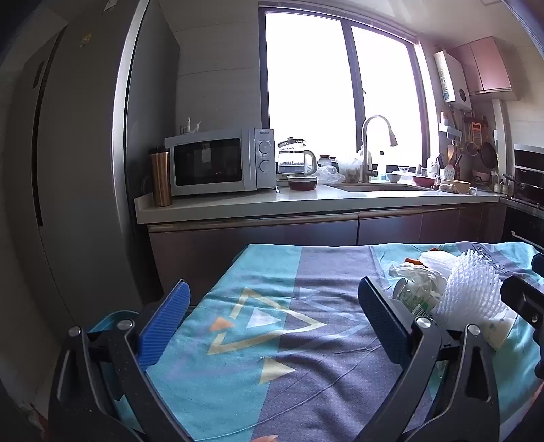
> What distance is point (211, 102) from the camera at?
1.019 metres.
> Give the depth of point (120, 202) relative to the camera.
0.508 metres.
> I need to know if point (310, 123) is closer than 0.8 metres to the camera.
No.
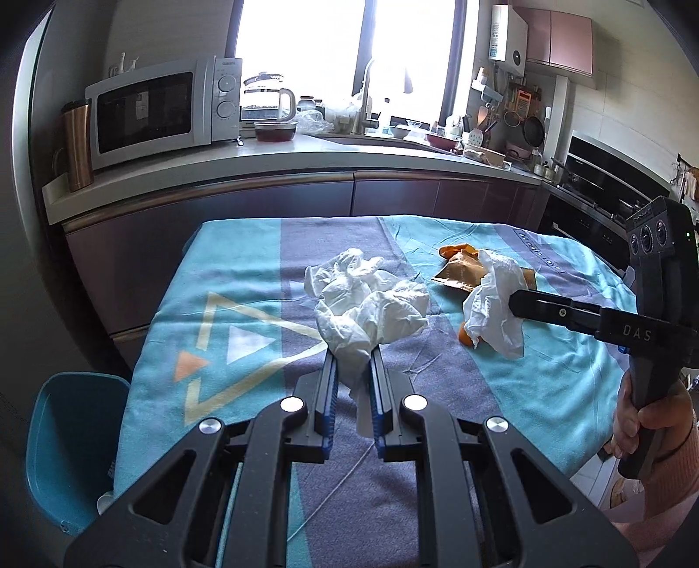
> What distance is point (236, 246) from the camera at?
0.336 metres.
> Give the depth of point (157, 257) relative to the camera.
0.475 metres.
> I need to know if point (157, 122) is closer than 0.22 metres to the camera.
No.
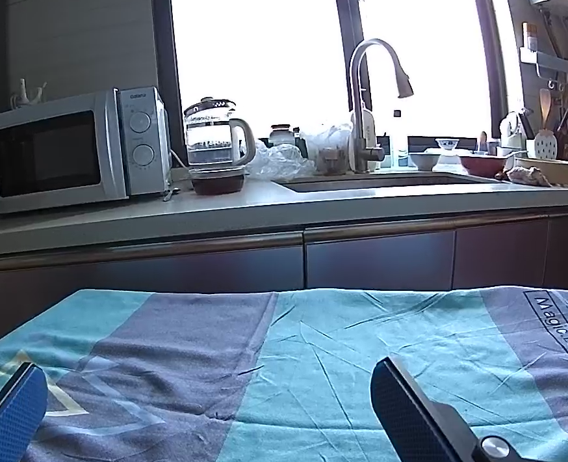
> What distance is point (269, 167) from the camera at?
1.147 metres.
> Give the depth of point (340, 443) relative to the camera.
0.242 metres.
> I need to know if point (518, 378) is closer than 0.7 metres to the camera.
Yes.
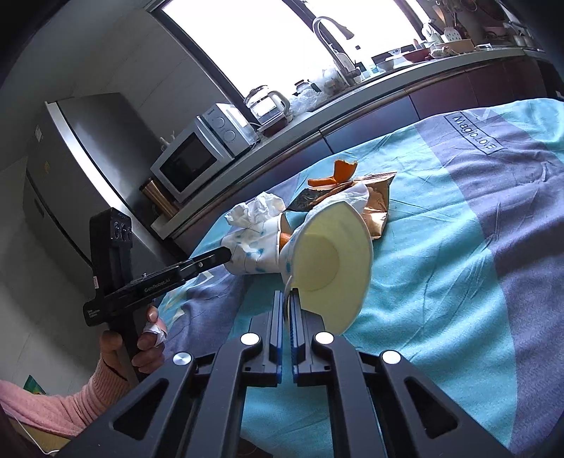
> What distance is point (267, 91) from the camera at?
0.859 metres.
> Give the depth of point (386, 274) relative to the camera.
0.159 metres.
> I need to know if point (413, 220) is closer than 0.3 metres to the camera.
Yes.
